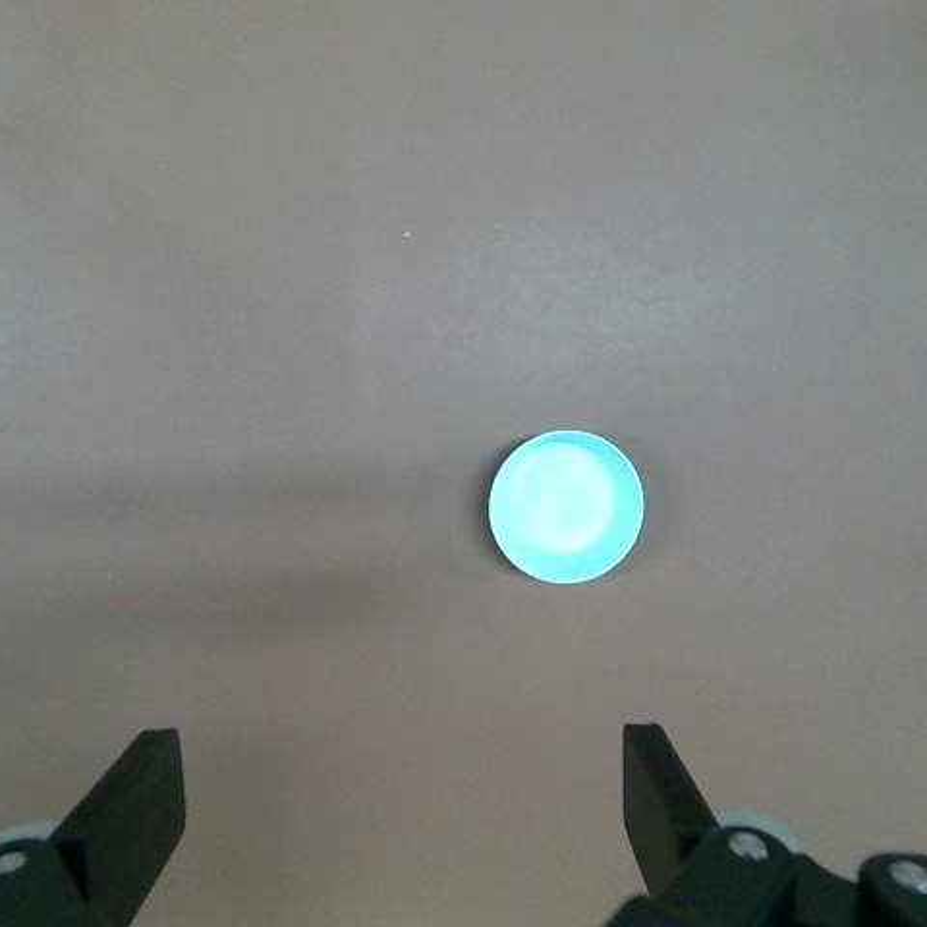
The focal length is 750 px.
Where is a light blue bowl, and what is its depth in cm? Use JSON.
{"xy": [566, 510], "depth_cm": 61.1}
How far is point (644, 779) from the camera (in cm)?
13.1
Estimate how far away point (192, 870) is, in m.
0.656
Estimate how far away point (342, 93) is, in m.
0.582
